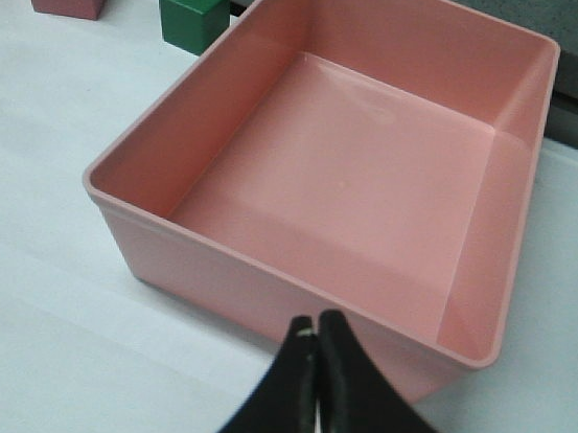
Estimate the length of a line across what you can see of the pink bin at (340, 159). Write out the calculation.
True span ≈ 23.6 cm
Edges: (175, 84), (520, 237)
Span in pixels = √((520 - 175)² + (237 - 84)²) = 377 px
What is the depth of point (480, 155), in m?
0.489
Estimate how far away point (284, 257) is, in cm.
38.5
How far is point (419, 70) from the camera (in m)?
0.502
